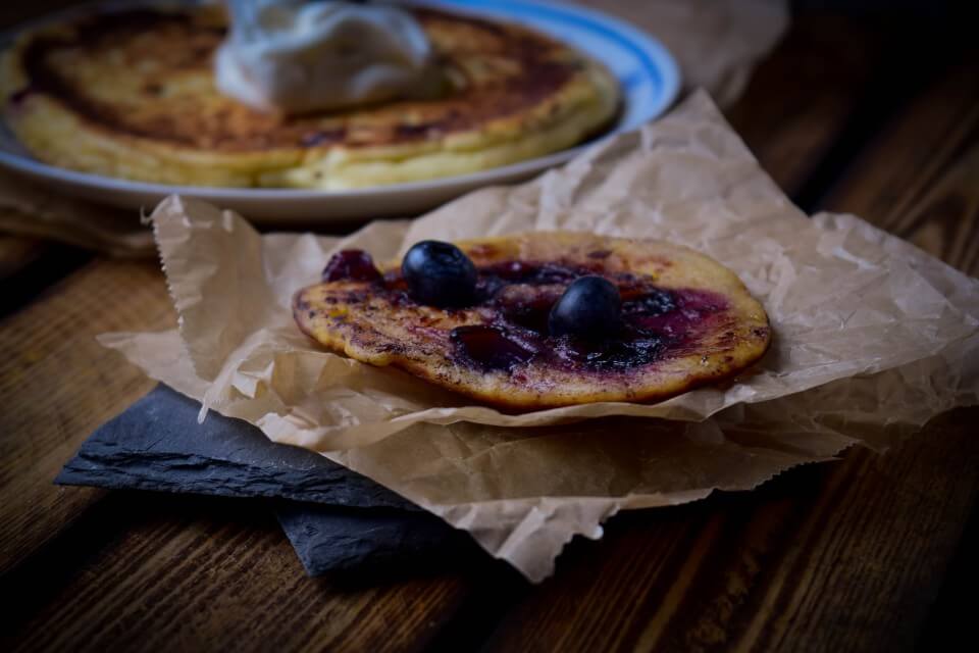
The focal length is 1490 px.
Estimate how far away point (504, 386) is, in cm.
30.5
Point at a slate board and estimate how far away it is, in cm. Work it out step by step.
Location: (263, 470)
Opposite edges: (98, 431), (468, 553)
Span in the image = sqrt((468 - 98)**2 + (553 - 431)**2) = 390 px
Real span ~ 7.9 cm
Distance from the camera = focal length * real span / span in the image = 1490 * 7.9 / 390 = 30.2 cm
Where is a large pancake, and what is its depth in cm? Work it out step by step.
Location: (517, 309)
Opposite edges: (297, 321), (766, 321)
Span in the image = 766 - 297 = 469 px
Real span ~ 10.3 cm
Distance from the camera = focal length * real span / span in the image = 1490 * 10.3 / 469 = 32.7 cm
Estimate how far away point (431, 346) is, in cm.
31.8
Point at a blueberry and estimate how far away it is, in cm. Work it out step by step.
Location: (586, 309)
Opposite edges: (548, 325), (618, 297)
Span in the image = sqrt((618 - 548)**2 + (325 - 297)**2) = 75 px
Real span ~ 1.6 cm
Distance from the camera = focal length * real span / span in the image = 1490 * 1.6 / 75 = 31.8 cm
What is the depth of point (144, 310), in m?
0.39
